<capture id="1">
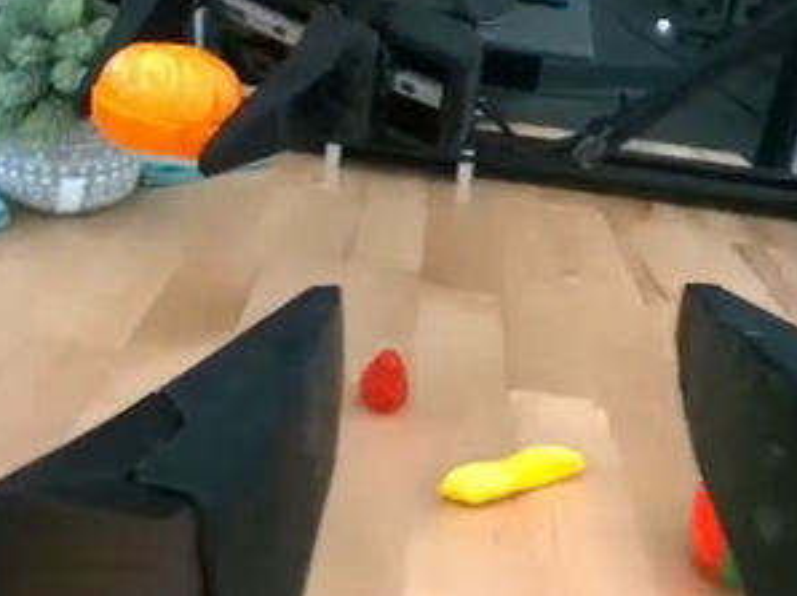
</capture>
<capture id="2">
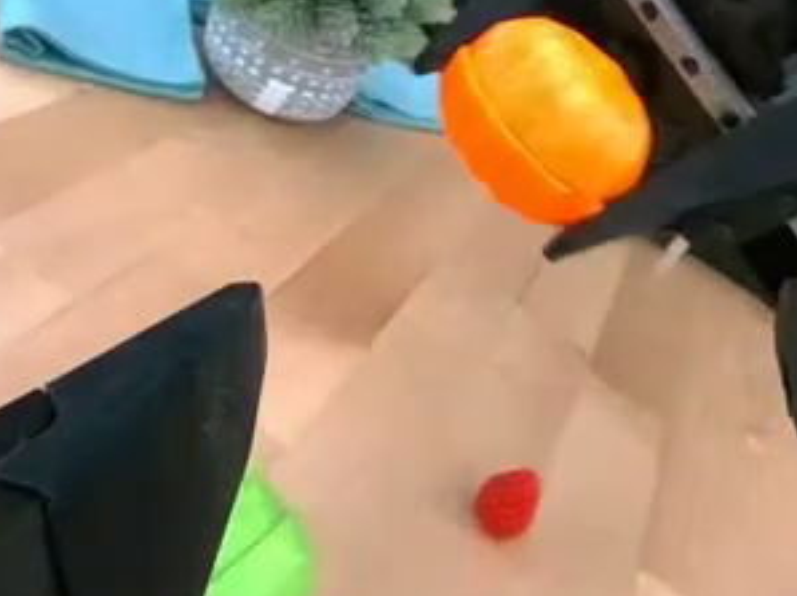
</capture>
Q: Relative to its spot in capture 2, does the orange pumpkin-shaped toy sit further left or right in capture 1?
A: left
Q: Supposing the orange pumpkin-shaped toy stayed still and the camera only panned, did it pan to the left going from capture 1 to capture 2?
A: yes
